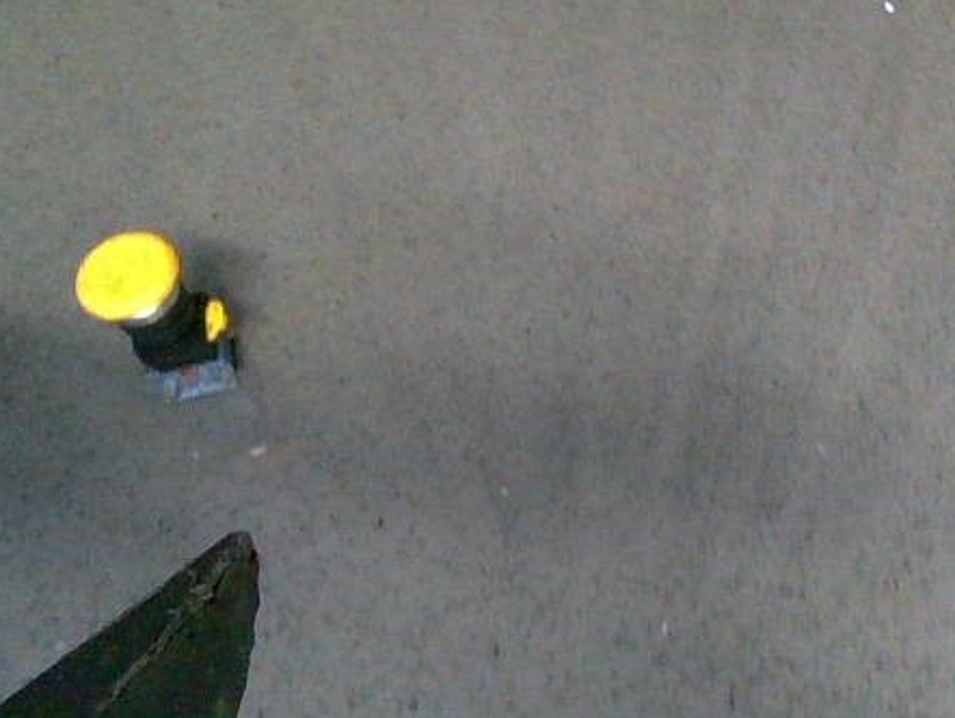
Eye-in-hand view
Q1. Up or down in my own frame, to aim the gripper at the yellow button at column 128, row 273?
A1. down

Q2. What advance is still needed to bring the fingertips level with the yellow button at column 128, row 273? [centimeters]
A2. 20.5

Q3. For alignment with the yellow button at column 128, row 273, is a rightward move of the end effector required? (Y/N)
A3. N

